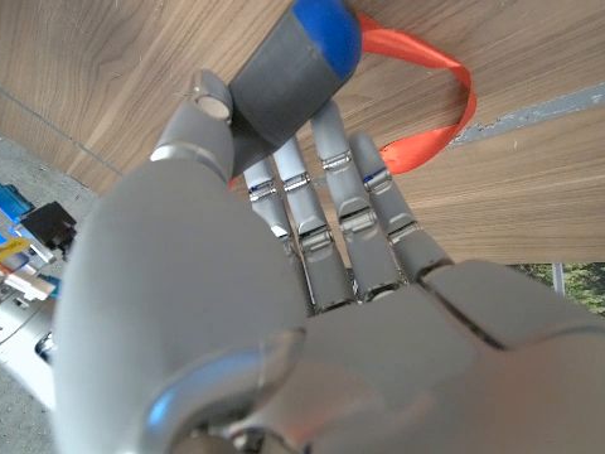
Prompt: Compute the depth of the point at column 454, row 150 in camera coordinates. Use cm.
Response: 32.0 centimeters

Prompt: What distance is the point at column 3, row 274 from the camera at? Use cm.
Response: 17.2 centimeters

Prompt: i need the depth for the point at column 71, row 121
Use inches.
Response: 20.7 inches

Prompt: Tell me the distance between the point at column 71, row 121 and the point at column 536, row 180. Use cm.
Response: 74.0 centimeters

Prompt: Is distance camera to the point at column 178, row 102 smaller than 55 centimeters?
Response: Yes

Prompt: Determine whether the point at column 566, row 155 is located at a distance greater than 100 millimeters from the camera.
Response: Yes

